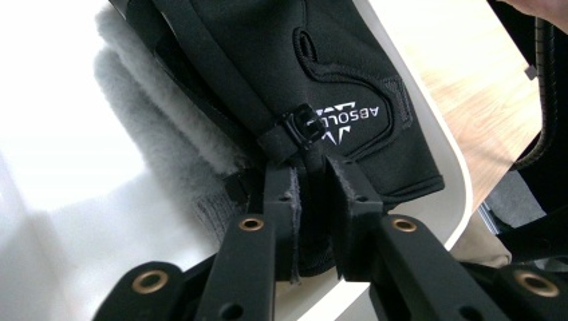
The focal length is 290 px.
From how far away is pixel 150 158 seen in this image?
0.180 meters

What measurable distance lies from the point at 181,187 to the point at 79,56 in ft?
0.337

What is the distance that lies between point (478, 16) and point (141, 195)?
599 mm

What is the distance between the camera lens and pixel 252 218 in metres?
0.072

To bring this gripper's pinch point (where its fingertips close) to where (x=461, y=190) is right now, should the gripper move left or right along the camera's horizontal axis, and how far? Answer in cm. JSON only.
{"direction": "right", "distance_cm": 8.5}

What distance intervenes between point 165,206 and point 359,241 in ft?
0.444

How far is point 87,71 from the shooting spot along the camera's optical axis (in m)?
0.178

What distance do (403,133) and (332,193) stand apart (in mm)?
51

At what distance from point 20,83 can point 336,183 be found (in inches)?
7.26

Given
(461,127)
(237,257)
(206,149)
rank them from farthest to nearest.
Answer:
(461,127), (206,149), (237,257)

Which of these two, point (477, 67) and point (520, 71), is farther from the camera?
point (520, 71)

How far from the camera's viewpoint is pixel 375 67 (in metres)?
0.121

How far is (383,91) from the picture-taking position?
0.388 ft

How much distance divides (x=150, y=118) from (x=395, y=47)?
0.157m

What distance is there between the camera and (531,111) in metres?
0.472

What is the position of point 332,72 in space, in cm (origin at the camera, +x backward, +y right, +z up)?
(-11.0, 1.8, 3.3)

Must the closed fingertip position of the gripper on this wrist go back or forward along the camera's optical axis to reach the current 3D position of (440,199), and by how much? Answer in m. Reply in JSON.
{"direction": "forward", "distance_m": 0.046}

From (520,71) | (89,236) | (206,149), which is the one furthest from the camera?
(520,71)

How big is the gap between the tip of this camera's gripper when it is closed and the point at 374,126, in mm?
34

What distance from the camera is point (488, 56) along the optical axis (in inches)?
18.22

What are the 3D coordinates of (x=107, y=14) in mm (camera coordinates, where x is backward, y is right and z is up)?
(-196, -120, 100)

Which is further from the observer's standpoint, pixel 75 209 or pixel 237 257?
pixel 75 209

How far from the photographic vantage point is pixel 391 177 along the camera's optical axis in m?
0.119

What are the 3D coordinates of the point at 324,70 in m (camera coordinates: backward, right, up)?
(-0.109, 0.015, 0.034)

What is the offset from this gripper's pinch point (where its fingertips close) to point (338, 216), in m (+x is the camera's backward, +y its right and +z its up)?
(0.028, 0.006, -0.009)

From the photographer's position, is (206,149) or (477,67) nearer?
(206,149)

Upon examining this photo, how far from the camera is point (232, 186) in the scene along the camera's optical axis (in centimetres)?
12.1
